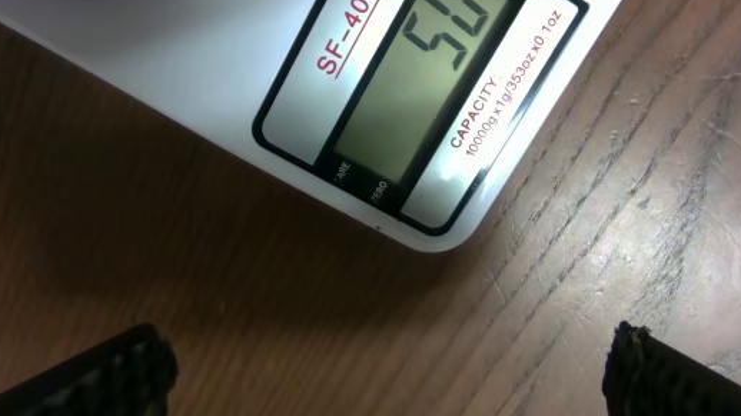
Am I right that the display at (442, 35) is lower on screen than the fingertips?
No.
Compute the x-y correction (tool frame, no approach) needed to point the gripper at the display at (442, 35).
Shift it 1 centimetre to the right and 6 centimetres up.
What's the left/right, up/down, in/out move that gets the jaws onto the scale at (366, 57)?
1 centimetre to the left, 5 centimetres up and 4 centimetres forward to reach the scale at (366, 57).
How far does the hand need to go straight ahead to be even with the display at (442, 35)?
About 5 centimetres along the axis.
